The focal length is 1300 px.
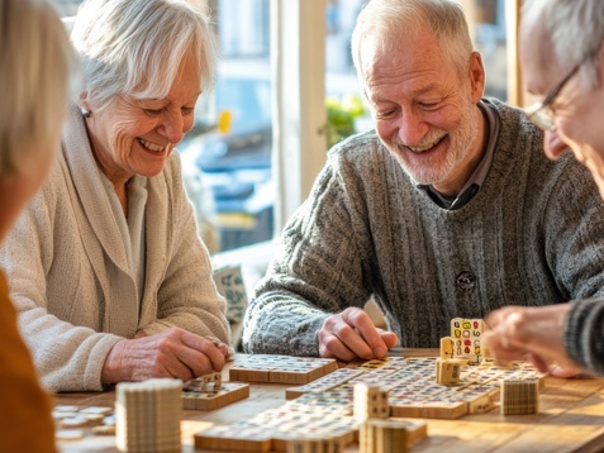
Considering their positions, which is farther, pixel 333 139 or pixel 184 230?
pixel 333 139

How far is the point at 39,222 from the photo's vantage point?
116 inches

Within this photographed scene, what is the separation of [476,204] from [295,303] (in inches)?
21.0

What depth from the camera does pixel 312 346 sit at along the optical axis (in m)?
3.06

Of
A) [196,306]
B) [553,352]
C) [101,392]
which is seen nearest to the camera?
[553,352]

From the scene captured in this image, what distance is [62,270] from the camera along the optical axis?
9.84ft

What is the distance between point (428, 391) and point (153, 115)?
3.26 feet

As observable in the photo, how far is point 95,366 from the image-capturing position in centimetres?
273

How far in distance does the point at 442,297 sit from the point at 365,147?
46 cm

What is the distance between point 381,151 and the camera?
3506 millimetres

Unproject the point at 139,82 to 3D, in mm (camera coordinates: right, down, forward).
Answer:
(-381, -338, 3059)

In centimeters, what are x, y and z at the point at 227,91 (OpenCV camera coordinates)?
(-31, -57, 547)

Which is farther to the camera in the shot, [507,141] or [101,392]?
[507,141]

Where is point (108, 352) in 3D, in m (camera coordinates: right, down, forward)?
(-0.41, 0.27, 2.76)

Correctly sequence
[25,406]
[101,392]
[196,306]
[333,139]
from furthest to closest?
[333,139], [196,306], [101,392], [25,406]

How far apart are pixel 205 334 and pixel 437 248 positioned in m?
0.65

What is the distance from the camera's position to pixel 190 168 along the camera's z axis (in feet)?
16.9

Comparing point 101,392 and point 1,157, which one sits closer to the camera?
point 1,157

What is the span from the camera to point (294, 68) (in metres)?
5.10

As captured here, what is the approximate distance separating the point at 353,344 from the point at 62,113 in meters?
1.32

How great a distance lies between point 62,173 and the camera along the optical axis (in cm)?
304

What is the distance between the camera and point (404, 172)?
347 centimetres

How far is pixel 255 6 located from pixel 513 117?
222 cm
